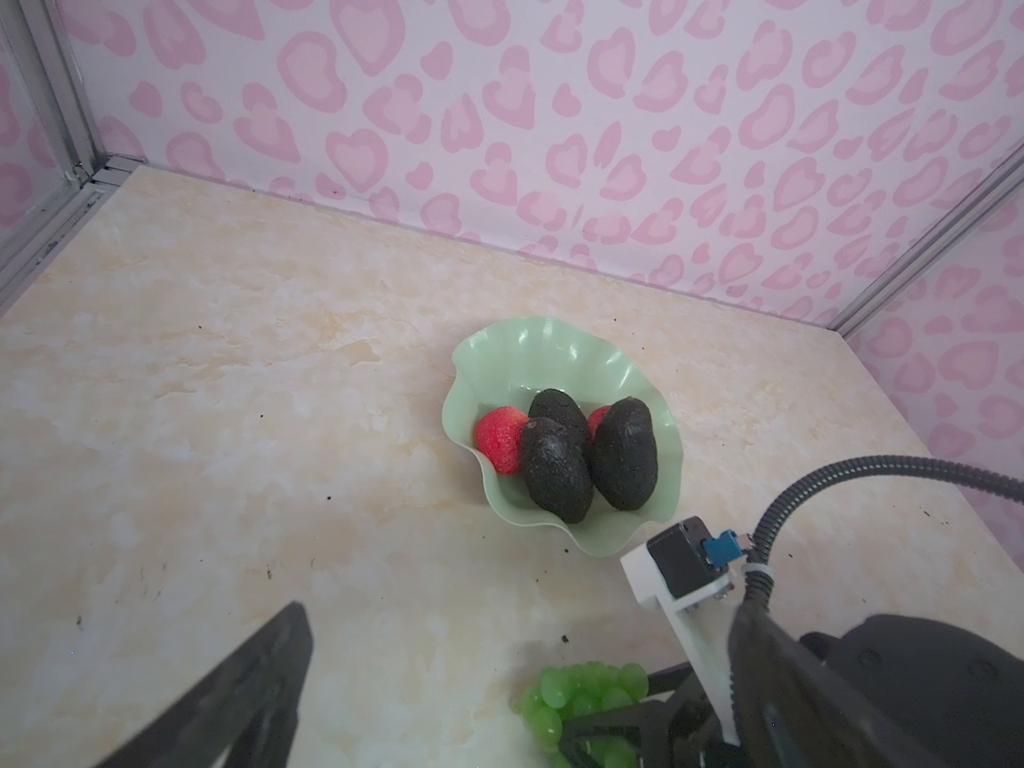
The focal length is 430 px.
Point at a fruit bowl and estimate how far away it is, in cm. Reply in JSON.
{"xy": [525, 356], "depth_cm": 44.4}
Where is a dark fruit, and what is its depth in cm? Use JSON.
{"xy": [555, 465], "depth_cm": 32.7}
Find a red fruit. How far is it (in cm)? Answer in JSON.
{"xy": [500, 430], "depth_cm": 35.6}
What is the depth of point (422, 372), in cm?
43.6
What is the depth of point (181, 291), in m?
0.404
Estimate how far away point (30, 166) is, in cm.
44.8
